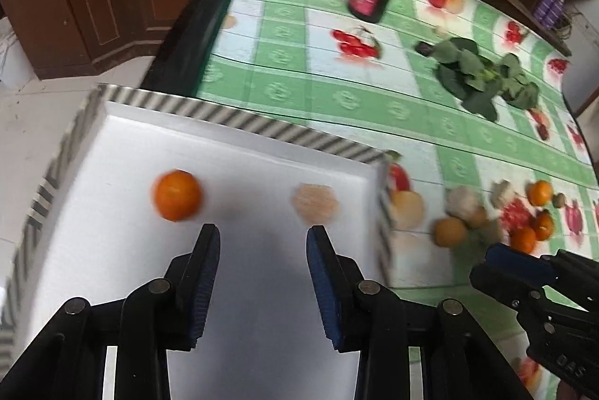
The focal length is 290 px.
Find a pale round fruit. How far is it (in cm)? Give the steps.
Location: (315, 203)
Edges: (291, 203), (339, 207)
Size in the image = sqrt((339 - 291)^2 + (207 - 203)^2) = 48 px
Real size ≈ 3.3 cm
Depth = focal length * real size / size in the image = 290 * 3.3 / 48 = 19.9 cm
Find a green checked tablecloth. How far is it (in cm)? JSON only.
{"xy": [358, 103], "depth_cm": 27.0}
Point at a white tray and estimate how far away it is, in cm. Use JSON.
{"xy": [135, 261], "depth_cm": 16.6}
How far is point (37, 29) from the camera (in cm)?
92.1
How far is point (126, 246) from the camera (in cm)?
16.9
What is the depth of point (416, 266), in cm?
19.6
